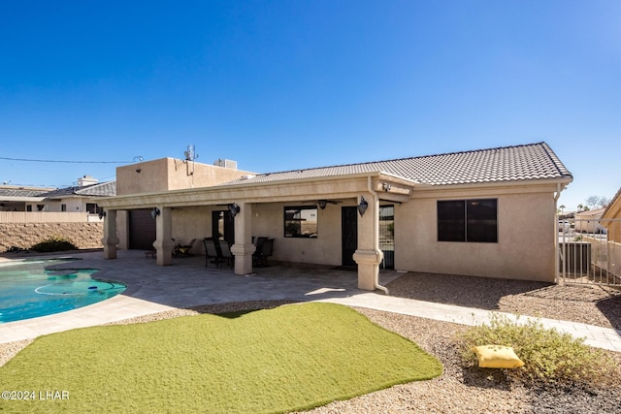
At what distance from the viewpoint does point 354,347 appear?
5262mm

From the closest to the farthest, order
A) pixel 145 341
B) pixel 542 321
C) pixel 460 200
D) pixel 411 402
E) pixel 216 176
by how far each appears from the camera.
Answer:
pixel 411 402 < pixel 145 341 < pixel 542 321 < pixel 460 200 < pixel 216 176

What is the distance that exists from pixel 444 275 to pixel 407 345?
7041mm

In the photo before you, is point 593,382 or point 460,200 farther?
point 460,200

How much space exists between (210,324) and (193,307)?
160 cm

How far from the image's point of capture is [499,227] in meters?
10.9

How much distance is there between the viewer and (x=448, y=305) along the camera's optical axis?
7.78 m

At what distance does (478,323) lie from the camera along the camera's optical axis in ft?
20.8

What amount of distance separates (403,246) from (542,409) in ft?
30.2

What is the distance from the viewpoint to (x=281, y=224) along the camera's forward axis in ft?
53.9

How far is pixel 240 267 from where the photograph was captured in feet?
40.5

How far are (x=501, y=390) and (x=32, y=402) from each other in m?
5.47

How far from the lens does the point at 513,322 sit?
6.49 meters

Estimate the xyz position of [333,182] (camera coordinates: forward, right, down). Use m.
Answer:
(9.70, 0.68, -0.72)

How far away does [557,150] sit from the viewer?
1325cm

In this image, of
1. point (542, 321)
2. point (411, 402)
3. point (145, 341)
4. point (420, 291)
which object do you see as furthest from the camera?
point (420, 291)

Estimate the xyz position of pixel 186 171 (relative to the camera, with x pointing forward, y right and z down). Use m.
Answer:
(21.45, -8.14, -2.36)

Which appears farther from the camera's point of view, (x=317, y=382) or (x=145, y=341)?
(x=145, y=341)

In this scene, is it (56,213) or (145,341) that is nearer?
(145,341)

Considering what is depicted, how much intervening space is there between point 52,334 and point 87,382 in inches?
100

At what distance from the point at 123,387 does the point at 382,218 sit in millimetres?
10758

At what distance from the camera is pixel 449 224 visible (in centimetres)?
1172

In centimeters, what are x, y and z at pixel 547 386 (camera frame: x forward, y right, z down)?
(400, 291, 220)
